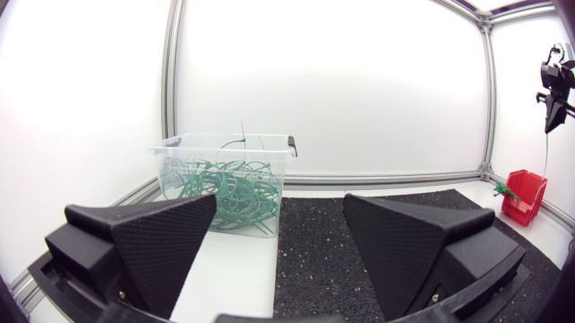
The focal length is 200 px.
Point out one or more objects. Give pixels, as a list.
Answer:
- transparent bin [180,147]

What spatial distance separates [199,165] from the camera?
32.6 centimetres

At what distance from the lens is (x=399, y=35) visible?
1.774 feet

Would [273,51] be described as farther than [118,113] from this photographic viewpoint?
Yes

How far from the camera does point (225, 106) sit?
610 millimetres

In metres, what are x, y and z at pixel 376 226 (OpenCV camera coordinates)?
(0.034, 0.028, 0.062)

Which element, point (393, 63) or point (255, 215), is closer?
point (255, 215)

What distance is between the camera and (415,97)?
581 millimetres

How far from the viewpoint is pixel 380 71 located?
0.572 meters

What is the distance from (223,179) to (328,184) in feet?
1.218

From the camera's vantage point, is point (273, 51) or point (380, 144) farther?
point (380, 144)

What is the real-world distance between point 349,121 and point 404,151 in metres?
0.239

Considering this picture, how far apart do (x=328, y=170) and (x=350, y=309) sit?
48.1 cm

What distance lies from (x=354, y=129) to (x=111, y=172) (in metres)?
0.688

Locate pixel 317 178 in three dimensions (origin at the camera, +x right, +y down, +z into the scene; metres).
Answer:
(0.116, 0.098, 0.600)

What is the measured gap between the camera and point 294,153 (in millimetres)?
338

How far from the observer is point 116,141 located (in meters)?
0.373

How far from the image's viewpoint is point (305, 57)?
574 mm
